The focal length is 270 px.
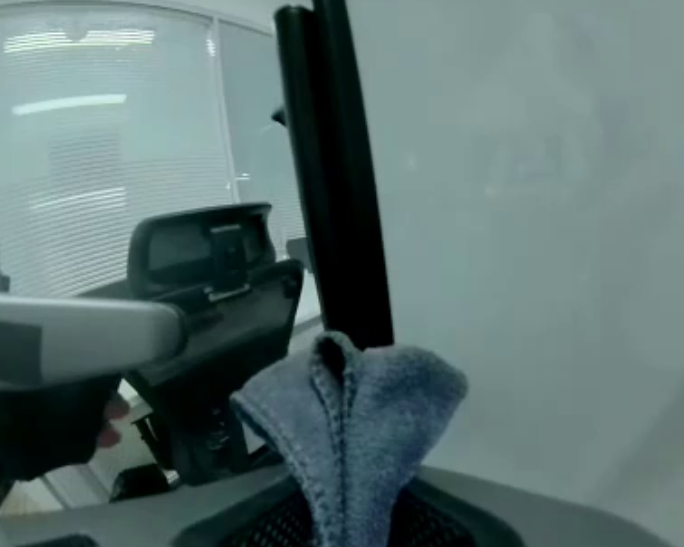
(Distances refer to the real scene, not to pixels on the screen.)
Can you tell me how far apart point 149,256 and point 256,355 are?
15.20 inches

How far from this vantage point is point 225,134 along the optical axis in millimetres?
1356

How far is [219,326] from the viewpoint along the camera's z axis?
57.5 cm

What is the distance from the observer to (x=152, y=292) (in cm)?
45.9

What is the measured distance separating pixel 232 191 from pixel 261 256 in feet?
3.185

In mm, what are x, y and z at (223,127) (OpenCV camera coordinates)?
(-615, -783, 1346)

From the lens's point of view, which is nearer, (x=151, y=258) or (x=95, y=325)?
(x=95, y=325)

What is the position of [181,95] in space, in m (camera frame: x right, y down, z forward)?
(-0.778, -0.910, 1.177)

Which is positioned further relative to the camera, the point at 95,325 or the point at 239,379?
the point at 239,379

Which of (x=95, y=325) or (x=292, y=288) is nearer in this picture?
(x=95, y=325)

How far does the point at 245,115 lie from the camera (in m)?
1.433

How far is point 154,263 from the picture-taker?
17.68 inches

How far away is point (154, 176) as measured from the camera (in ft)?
3.650

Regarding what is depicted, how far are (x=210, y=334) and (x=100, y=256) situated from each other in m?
0.833

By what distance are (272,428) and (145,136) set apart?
1492 mm

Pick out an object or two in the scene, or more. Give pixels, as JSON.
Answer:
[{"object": "blue-grey cloth", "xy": [350, 446]}]

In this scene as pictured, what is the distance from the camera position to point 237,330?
0.625 metres

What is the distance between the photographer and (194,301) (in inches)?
19.33
